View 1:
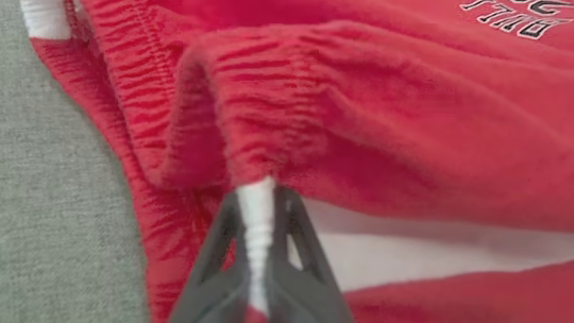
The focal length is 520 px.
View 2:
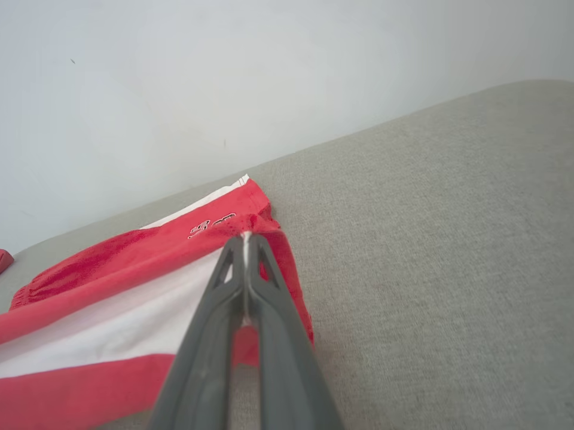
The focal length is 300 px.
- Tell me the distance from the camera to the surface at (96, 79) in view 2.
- Depth: 0.522 m.
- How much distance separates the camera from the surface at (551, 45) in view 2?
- About 0.504 m from the camera.
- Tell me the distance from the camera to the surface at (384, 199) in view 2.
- About 0.287 m from the camera.
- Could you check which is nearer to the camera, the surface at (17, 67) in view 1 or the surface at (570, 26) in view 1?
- The surface at (17, 67) in view 1, by the look of it.
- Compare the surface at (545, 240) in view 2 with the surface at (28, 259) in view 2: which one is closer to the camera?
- The surface at (545, 240) in view 2 is closest.
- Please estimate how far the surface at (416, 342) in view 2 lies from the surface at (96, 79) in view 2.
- Straight line: 0.642 m.
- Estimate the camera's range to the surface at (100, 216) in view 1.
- Around 0.141 m.
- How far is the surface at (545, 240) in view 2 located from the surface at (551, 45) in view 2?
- roughly 0.481 m
